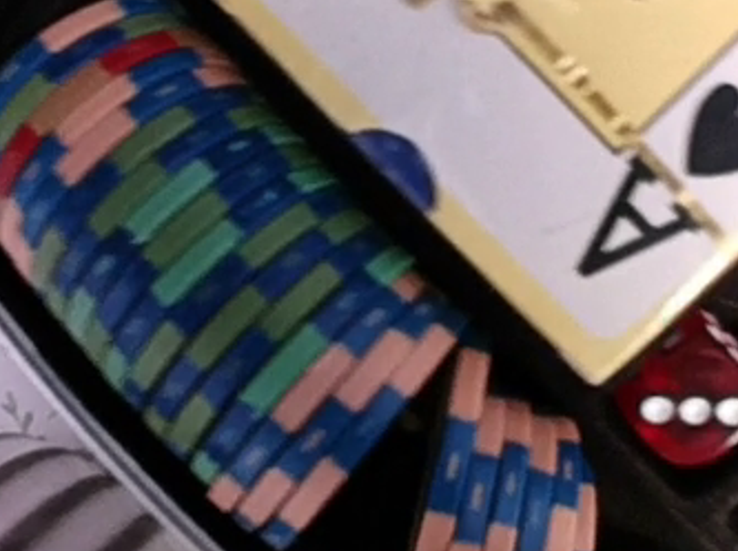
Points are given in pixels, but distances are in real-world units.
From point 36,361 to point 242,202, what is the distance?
0.04 meters

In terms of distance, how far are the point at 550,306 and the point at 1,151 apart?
6.5cm

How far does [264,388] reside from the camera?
0.08 meters

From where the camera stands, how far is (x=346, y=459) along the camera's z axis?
7.8 cm

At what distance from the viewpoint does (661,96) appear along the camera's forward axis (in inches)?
2.83

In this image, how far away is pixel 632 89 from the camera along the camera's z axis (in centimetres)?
7.2

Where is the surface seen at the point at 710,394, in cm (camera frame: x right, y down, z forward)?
(4.2, 1.6, 8.6)

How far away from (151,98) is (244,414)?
0.04 m

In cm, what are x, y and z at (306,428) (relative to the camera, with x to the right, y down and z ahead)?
(-0.7, 1.6, 7.7)

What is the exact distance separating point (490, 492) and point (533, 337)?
1.9 centimetres

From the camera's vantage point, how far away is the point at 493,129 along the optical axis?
3.05 inches

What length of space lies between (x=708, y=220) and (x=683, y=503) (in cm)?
4.2

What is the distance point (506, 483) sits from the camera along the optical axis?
83 mm

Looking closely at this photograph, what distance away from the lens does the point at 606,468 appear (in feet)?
0.30

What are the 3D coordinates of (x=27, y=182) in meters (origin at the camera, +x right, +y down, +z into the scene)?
(-0.039, -0.010, 0.080)

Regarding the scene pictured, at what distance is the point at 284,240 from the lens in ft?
0.26

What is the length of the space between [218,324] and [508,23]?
0.04 meters

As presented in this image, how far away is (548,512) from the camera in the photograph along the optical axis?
0.271 ft
